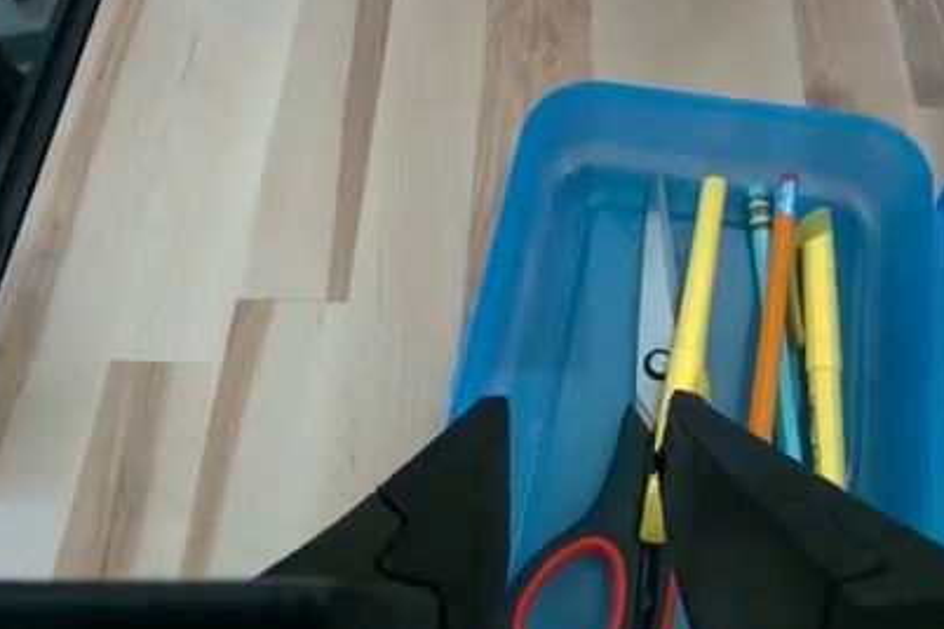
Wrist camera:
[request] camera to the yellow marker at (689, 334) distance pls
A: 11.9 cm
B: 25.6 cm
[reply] B
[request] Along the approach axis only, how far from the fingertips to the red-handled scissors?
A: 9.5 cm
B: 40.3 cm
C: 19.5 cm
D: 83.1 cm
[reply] A
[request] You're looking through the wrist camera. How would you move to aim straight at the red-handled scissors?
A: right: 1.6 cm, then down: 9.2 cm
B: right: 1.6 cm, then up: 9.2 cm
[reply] A
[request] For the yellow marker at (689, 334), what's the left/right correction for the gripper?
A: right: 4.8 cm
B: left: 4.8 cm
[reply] A
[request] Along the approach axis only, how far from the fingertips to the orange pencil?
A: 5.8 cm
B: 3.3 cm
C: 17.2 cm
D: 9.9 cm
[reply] C
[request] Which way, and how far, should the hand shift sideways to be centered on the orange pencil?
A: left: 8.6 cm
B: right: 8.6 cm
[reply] B
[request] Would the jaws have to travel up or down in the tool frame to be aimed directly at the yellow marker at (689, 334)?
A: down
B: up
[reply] A
